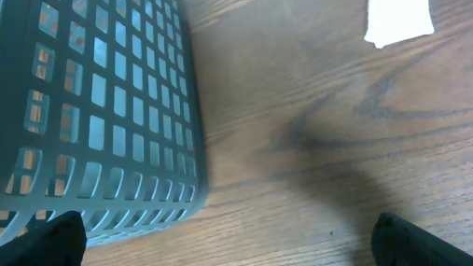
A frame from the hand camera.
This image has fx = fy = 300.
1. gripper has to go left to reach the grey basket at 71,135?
Yes.
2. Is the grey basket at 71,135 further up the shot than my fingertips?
Yes.
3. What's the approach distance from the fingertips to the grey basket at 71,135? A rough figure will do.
About 10 cm along the axis.
